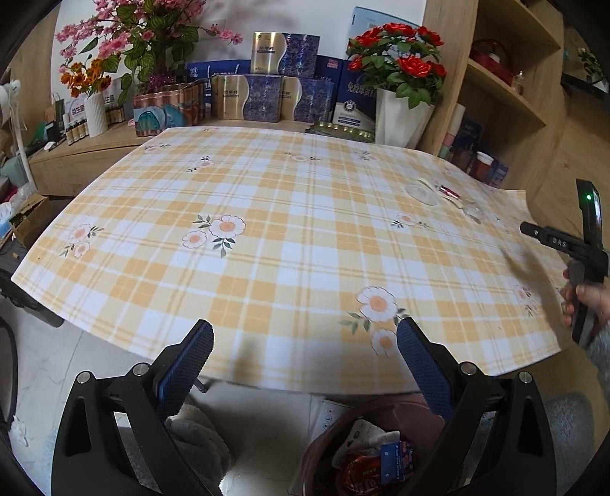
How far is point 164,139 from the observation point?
42.7 cm

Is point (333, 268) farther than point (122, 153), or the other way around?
point (122, 153)

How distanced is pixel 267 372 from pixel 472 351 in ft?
0.63

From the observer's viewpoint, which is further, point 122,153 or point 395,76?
point 122,153

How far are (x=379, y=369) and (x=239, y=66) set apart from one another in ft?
3.06

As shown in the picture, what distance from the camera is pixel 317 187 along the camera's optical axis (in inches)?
13.01

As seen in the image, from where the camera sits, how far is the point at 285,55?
0.54 metres

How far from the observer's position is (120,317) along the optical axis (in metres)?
0.15

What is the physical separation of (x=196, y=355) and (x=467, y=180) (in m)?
0.72

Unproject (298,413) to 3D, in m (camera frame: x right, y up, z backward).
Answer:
(-0.012, -0.419, -0.513)

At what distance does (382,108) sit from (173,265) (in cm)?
63.6

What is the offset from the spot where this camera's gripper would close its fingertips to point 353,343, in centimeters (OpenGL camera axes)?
(3.9, -3.5, -3.9)

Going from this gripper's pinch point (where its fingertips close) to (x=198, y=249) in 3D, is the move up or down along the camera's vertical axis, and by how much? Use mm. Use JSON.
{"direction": "up", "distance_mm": 39}

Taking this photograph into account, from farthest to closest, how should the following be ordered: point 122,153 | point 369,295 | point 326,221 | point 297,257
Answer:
point 122,153 → point 326,221 → point 297,257 → point 369,295

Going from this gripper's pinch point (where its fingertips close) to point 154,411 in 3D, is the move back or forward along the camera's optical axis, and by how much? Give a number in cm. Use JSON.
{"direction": "back", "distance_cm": 8.7}

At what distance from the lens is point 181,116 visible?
0.53 m

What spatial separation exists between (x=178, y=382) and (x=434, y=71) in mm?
767

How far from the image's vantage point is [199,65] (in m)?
0.61

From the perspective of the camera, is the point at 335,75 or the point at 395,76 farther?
the point at 335,75

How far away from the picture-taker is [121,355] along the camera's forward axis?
0.50 metres

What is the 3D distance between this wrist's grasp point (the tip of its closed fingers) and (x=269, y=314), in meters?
0.06

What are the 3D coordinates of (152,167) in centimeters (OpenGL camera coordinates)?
(-26.4, 15.1, -32.8)

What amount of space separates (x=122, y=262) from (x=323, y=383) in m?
0.22

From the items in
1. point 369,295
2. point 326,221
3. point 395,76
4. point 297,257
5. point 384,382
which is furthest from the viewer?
point 395,76

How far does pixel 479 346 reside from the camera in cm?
17.4

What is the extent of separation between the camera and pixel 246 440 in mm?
439

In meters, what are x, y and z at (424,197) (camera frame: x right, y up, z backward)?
(0.216, 0.101, -0.372)
